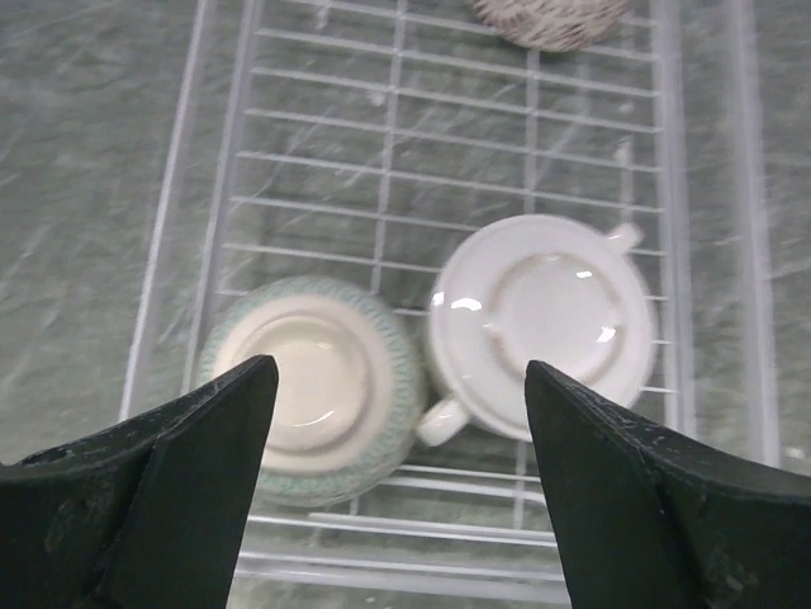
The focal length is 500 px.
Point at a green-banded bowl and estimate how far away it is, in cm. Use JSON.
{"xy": [311, 386], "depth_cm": 19.4}
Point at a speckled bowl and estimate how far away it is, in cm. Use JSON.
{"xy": [550, 19], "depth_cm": 28.7}
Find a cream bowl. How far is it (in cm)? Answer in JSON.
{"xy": [544, 316], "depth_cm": 21.7}
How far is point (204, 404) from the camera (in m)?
0.103
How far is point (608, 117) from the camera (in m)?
0.355
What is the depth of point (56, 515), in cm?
5.6
